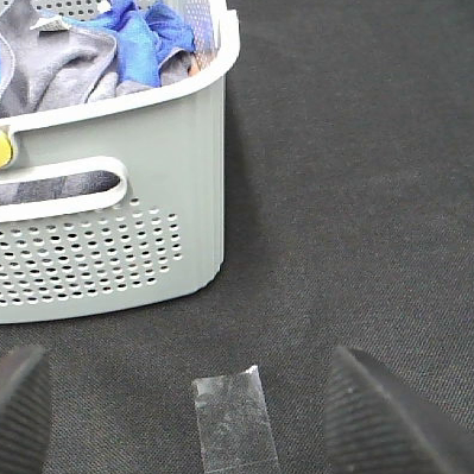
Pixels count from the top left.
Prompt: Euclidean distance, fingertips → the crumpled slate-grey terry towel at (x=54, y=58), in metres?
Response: Approx. 0.397 metres.

